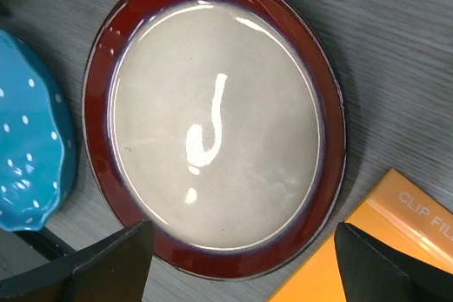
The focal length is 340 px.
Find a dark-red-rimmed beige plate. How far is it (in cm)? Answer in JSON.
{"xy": [216, 126], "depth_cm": 22.7}
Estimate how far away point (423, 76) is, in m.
0.18
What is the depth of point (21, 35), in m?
0.29
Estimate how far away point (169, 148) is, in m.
0.25
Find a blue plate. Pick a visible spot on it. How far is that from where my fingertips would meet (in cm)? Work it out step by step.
Where the fingertips would meet: pixel (242, 228), depth ≈ 14.9 cm
Blue plate: pixel (23, 142), depth ≈ 32.0 cm
Forward = object depth − fingertip depth = 32.0 − 14.9 = 17.1 cm
Right of the fingertips ≈ -21.2 cm
Down from the fingertips ≈ -6.1 cm
Straight-line distance = √(forward² + right² + down²) = √(17.1² + (-21.2)² + (-6.1)²) = 27.9 cm
